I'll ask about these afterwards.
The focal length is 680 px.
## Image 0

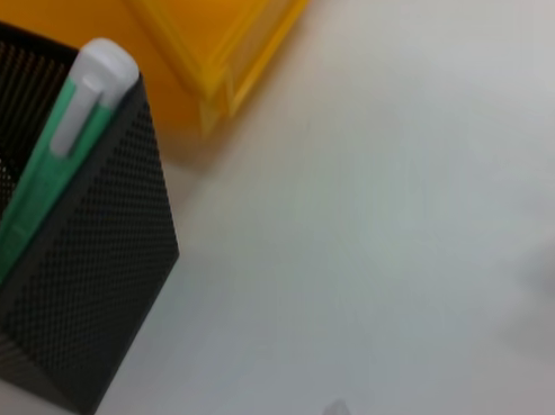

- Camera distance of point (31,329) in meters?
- 0.167 meters
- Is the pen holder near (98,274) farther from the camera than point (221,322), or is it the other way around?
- Point (221,322)
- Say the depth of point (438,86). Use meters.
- 0.319 meters
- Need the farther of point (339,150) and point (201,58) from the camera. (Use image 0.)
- Point (339,150)
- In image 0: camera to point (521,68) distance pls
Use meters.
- 0.326 meters
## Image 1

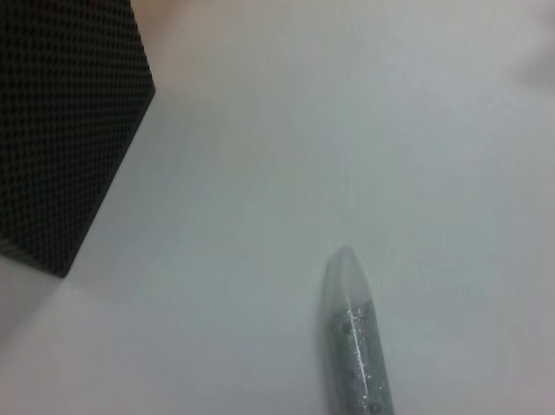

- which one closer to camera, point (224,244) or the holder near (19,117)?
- The holder near (19,117)
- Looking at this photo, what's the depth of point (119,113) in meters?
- 0.206 meters
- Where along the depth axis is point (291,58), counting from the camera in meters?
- 0.237 meters
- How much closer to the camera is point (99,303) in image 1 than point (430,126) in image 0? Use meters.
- 0.099 meters
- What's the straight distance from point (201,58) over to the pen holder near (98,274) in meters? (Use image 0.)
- 0.085 meters
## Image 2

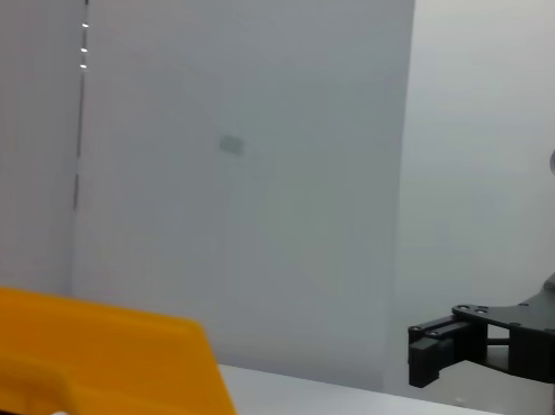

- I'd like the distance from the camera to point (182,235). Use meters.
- 0.811 meters
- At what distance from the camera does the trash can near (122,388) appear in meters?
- 0.468 meters
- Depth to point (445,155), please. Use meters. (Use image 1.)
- 0.228 meters
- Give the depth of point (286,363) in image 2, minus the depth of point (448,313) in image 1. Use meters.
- 0.584 meters
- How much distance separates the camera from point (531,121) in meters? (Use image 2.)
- 2.384 meters
